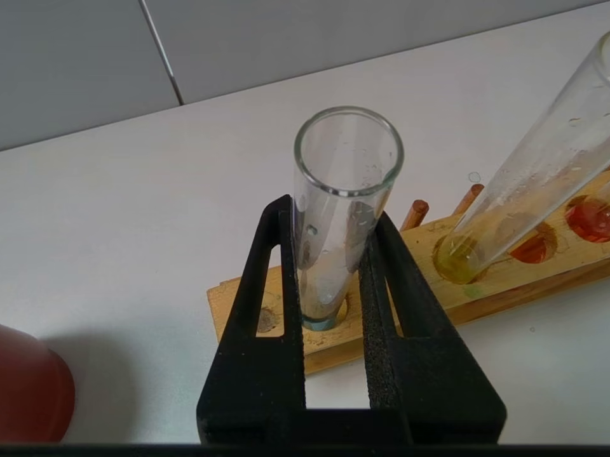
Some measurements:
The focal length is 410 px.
Is the spot at column 181, row 155 nearer the camera than the spot at column 140, row 391, or is it the reverse?
(1) the spot at column 140, row 391
(2) the spot at column 181, row 155
1

From the camera, how far is the spot at column 121, row 125?
(1) 0.312 meters
(2) 0.202 meters
(3) 0.131 meters
(4) 0.483 meters
1

The spot at column 13, row 97 — depth?
(1) 0.266 meters
(2) 0.129 meters
1

At what distance from the camera does the spot at column 84, row 371 appear?
(1) 0.234 meters
(2) 0.418 meters
1

The spot at column 153, row 188 is how far from the camera?
(1) 0.145 meters
(2) 0.288 meters
2

